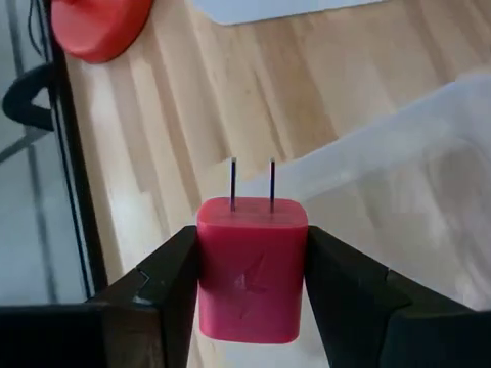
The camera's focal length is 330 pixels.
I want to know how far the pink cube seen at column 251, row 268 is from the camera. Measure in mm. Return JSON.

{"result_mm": 93}

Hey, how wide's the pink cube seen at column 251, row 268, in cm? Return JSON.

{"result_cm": 2.9}

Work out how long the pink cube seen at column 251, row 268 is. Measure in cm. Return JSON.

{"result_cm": 4.5}

